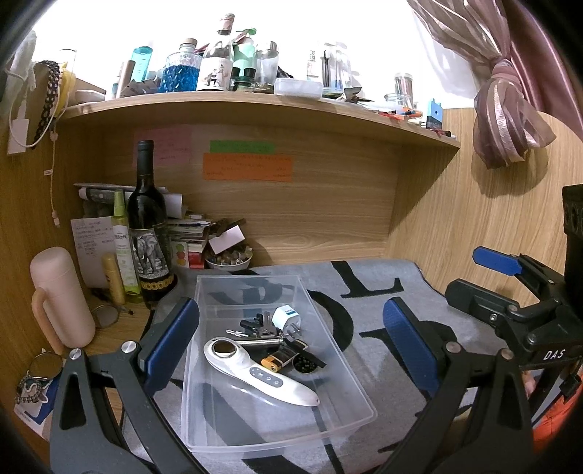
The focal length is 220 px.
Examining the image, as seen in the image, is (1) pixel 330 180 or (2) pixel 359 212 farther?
(2) pixel 359 212

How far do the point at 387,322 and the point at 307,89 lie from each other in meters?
0.276

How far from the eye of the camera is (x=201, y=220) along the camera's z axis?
40.9 cm

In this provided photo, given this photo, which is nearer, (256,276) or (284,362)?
(284,362)

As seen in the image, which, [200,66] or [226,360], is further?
[200,66]

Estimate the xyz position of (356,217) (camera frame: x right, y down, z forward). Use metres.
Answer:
(0.181, -0.053, 0.609)

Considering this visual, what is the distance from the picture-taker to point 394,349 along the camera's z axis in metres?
0.298

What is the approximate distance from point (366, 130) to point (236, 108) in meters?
0.261

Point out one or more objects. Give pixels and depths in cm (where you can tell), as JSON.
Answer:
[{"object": "grey lettered mat", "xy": [368, 313], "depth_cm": 39.2}, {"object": "wooden desk", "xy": [109, 335]}]

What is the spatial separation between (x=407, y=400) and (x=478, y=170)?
438 millimetres

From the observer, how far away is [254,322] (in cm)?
32.0

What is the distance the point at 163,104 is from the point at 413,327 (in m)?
0.351

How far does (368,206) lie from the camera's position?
1.995 ft

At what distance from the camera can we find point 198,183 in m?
0.474

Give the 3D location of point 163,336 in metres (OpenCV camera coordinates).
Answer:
(-0.051, 0.040, 0.072)

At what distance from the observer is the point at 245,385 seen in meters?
0.229

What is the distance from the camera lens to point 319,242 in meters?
0.606

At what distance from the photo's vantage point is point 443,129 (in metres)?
0.401
